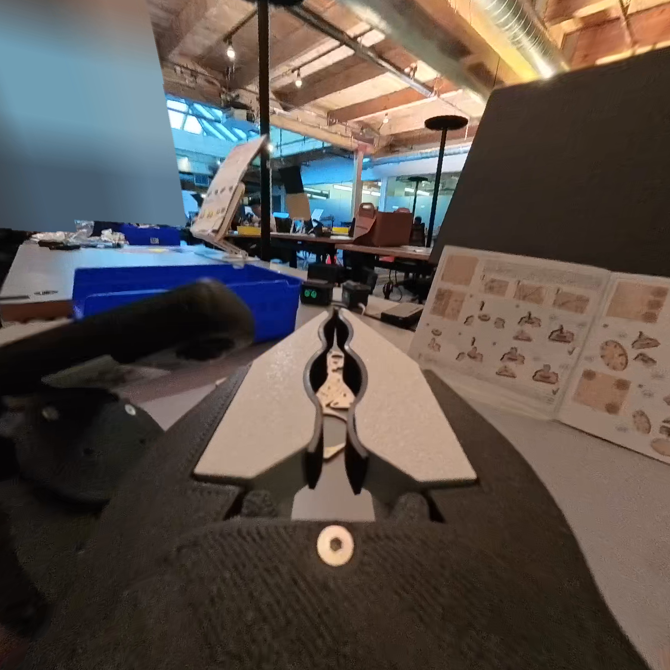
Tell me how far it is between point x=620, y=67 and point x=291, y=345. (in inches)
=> It's about 21.4 inches.
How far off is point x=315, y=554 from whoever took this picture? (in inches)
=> Looks like 1.9 inches.
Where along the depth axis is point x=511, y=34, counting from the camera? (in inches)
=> That's 110.9 inches.
